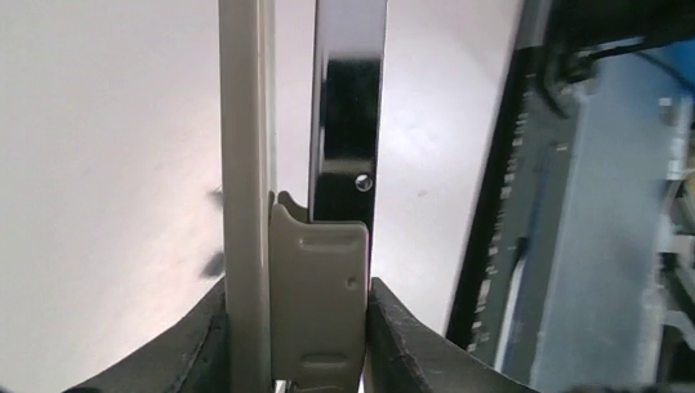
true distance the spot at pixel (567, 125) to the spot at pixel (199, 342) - 55 cm.
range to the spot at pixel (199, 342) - 9 cm.
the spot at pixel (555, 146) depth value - 55 cm.
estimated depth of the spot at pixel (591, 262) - 63 cm.
